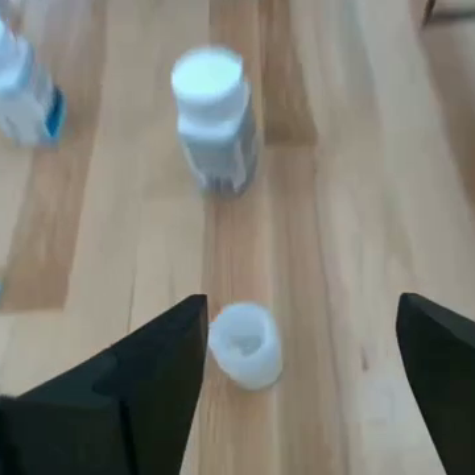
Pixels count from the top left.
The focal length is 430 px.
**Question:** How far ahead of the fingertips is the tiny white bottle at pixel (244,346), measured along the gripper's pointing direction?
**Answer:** ~2.8in

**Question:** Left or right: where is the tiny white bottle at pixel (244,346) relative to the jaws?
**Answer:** Left

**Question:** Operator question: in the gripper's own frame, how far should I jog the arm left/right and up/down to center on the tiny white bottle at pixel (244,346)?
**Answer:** 0.8in to the left and 2.3in down

